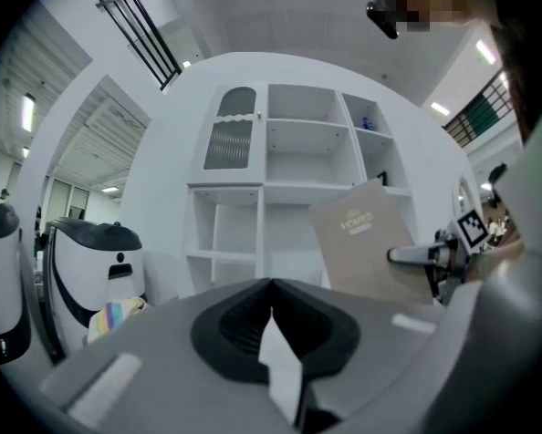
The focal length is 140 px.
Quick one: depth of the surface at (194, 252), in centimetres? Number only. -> 46.4
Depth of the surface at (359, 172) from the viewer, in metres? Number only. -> 0.509
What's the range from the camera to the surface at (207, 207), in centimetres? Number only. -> 60.5
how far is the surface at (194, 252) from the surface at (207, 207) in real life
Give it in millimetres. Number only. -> 226
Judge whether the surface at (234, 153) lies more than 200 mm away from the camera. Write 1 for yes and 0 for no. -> 1
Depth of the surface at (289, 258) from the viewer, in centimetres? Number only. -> 72.0
